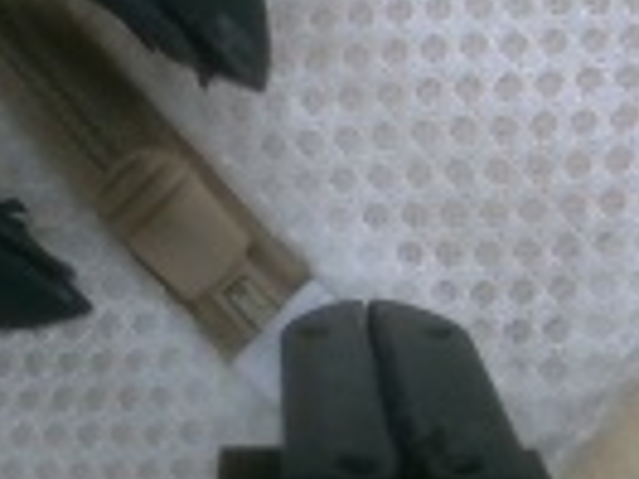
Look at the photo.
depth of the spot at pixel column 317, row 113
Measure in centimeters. 11.8 centimeters
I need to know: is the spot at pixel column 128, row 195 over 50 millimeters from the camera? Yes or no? yes
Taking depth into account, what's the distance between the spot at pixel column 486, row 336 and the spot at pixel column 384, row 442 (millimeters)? 39 millimeters
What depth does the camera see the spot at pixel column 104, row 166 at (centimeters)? 11.6 centimeters
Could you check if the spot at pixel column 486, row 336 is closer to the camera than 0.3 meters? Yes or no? yes
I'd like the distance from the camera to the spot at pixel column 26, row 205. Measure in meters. 0.118 meters
